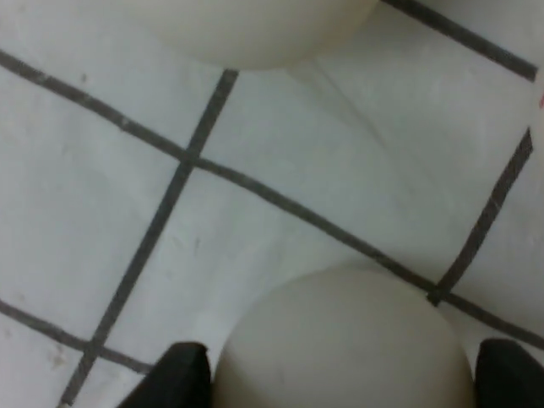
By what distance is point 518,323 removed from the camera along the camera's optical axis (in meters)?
0.132

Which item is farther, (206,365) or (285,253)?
(285,253)

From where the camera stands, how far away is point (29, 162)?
0.131 m

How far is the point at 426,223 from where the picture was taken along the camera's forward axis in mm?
129

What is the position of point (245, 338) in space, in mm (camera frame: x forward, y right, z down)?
(109, -4, 19)

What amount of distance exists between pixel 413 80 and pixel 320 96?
15mm

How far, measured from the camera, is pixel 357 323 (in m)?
0.105

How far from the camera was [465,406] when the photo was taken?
0.106 m

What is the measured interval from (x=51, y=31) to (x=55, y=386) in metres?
0.063

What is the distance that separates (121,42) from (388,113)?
4.5cm

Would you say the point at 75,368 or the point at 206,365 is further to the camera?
the point at 75,368

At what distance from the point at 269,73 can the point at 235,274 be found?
3.5 centimetres

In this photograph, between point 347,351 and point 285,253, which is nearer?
point 347,351

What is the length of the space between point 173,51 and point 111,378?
0.060 meters

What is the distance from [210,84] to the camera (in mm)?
125

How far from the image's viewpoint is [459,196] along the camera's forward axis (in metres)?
0.127

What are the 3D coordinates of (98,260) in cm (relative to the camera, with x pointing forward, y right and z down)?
(13.4, -3.0, 1.0)

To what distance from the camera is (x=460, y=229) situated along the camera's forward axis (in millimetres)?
129

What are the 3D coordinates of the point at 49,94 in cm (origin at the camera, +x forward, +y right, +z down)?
(12.8, -3.6, -1.8)

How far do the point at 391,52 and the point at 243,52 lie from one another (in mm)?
32

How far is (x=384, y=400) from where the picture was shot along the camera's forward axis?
9.9 centimetres
